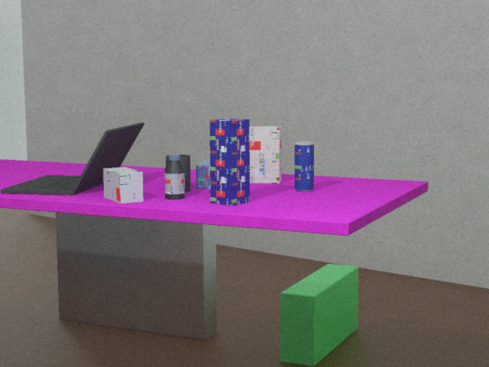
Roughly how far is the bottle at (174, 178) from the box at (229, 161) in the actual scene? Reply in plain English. Measured in 3D, the distance from the bottle at (174, 178) to the box at (229, 161) is 18 cm.
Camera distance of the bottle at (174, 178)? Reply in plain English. The z-distance from the camera to the bottle at (174, 178) is 234 cm.
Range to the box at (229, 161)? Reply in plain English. Seen from the camera, the box at (229, 161) lies at a depth of 223 cm.
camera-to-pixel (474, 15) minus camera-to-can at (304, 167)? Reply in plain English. The depth gap between the can at (304, 167) and the farther pixel (474, 15) is 246 cm.
